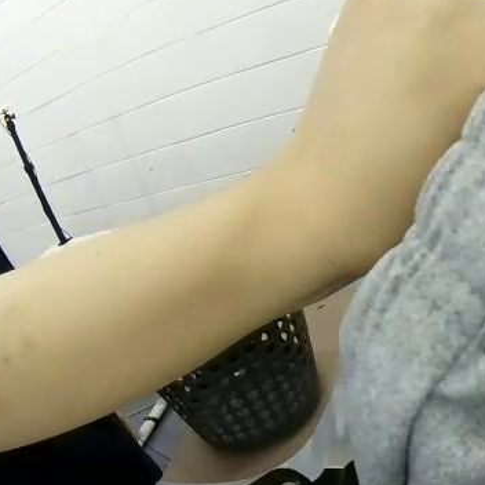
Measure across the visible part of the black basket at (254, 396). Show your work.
True size ≈ 17.9 cm
Edge pixels: (196, 430), (313, 357)
Size in the image = √((313 - 196)² + (430 - 357)²) = 138 px
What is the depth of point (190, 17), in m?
1.764
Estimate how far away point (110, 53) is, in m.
1.901
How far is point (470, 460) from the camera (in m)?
0.069
